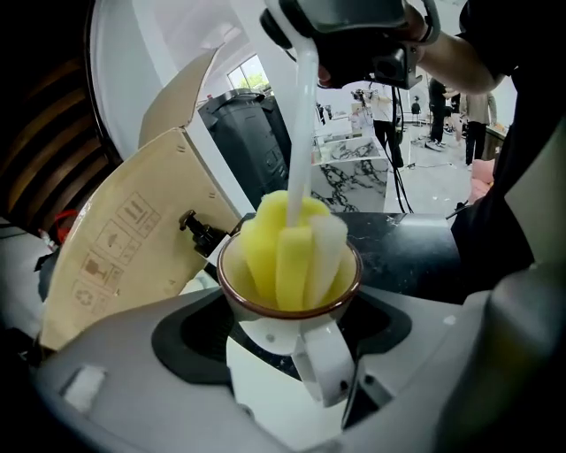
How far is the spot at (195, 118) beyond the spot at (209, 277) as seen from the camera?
141 millimeters
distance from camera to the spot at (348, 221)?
245 millimeters
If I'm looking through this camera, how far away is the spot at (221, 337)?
61 millimeters
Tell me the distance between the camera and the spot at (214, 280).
254 millimeters
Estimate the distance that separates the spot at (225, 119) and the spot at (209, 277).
748 millimeters
